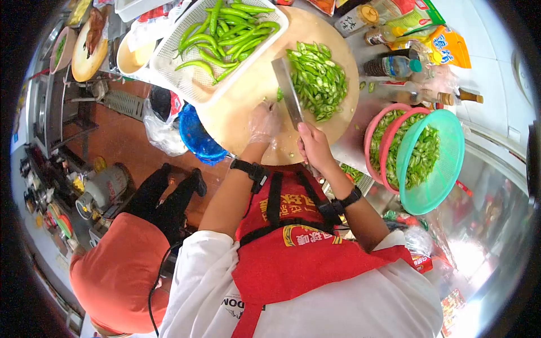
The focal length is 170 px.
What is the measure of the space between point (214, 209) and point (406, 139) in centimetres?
44.0

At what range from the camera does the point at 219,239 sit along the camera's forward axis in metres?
0.279

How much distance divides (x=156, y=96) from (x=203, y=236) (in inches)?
42.14

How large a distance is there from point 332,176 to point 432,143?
336 mm

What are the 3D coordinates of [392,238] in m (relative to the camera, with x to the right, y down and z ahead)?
(0.237, 0.149, 0.272)

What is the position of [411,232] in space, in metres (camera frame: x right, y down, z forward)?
(0.635, 0.319, 0.582)

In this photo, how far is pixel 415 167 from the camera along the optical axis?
36.5 cm

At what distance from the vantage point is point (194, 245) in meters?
0.267

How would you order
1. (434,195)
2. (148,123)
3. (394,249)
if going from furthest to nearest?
(148,123) > (434,195) > (394,249)

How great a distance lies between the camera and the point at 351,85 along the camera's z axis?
0.439 metres

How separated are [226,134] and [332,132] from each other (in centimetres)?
30.7

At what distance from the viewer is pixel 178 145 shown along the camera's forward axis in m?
1.194

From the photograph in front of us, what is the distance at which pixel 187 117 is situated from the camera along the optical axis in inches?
35.75

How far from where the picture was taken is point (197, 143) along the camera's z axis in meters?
0.988

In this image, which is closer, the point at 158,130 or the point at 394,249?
the point at 394,249

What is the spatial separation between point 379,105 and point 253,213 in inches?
21.43

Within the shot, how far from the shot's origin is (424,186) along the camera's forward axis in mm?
387

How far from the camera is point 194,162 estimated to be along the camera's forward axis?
1.451m

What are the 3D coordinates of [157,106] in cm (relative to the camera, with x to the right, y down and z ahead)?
(-76.7, -38.2, 89.4)

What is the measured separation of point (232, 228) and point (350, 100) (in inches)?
18.15

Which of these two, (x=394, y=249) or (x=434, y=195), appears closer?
(x=394, y=249)

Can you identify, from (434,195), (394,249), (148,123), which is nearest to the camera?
(394,249)
